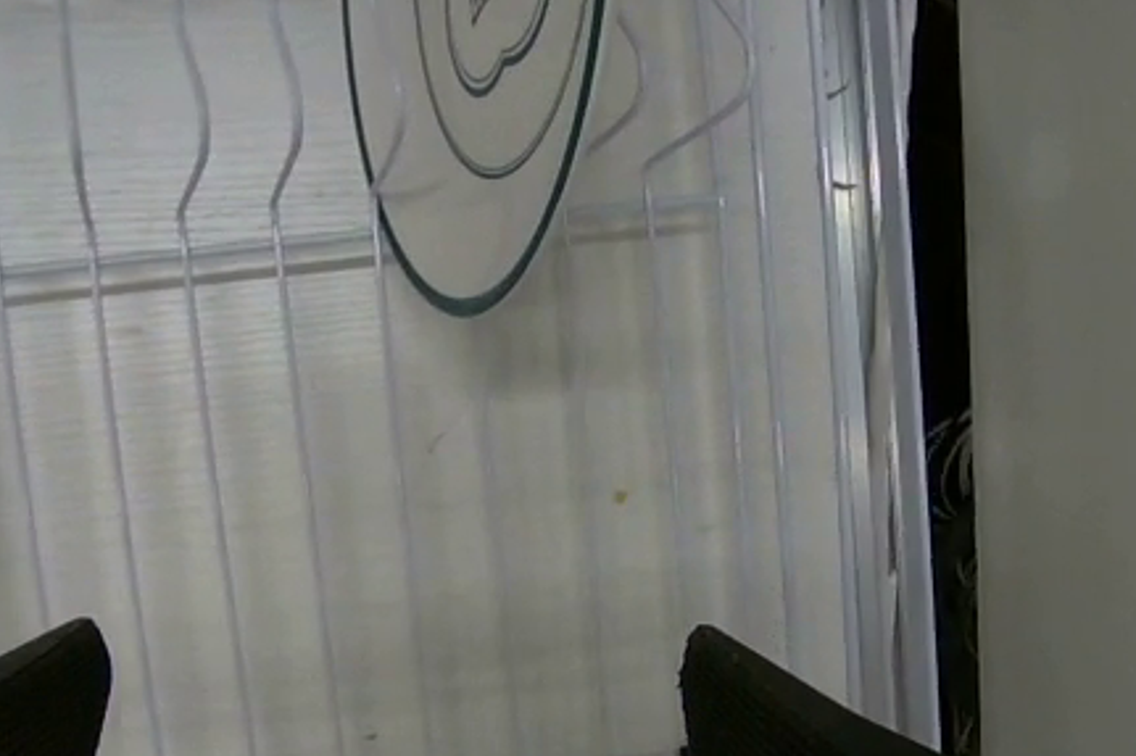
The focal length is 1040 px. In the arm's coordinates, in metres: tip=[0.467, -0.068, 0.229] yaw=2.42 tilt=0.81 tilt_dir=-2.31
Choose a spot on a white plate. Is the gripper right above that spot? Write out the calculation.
White plate: at (478, 82)
Spot straight below the gripper: (411, 535)
Gap right in the image: about 0.018 m
Gap up in the image: about 0.125 m
Image right, in the arm's axes = (cos(yaw), sin(yaw)) = (cos(2.42), sin(2.42)) = (-0.751, 0.661)
Image up, in the arm's axes = (-sin(yaw), cos(yaw)) = (-0.661, -0.751)
Move = gap right * image right + gap up * image up = 0.018 * (-0.751, 0.661) + 0.125 * (-0.661, -0.751) = (-0.096, -0.082) m
Target = tip + move = (0.467, -0.068) + (-0.096, -0.082) = (0.371, -0.150) m
Length of the move = sqrt((-0.096)^2 + (-0.082)^2) = 0.126 m
Lined up (within 0.02 m)? 0.126 >= 0.02, so no
